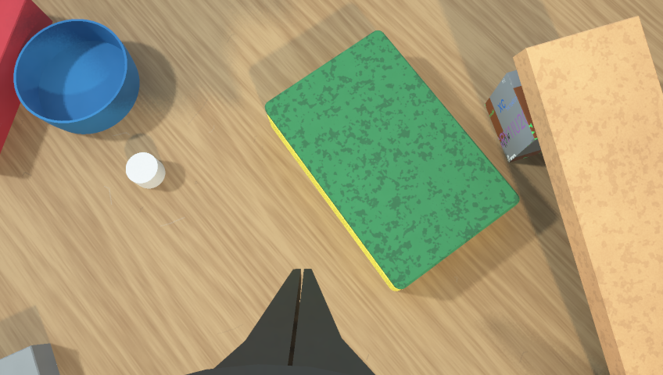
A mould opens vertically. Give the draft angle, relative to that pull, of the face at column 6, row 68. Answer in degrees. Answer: 0 deg
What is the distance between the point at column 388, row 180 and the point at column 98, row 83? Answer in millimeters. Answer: 168 mm
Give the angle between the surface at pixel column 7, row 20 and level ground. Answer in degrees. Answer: 0 deg
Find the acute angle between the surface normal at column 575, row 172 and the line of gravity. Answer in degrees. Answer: 13 deg
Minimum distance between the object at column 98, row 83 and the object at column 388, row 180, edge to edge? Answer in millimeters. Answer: 75 mm
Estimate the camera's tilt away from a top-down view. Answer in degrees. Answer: 14 deg
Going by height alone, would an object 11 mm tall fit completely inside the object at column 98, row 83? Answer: yes
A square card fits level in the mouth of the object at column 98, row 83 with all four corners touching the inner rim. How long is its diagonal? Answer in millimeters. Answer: 56 mm
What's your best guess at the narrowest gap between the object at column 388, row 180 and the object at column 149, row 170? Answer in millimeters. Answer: 61 mm
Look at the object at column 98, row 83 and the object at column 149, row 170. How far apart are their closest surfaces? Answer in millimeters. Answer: 26 mm
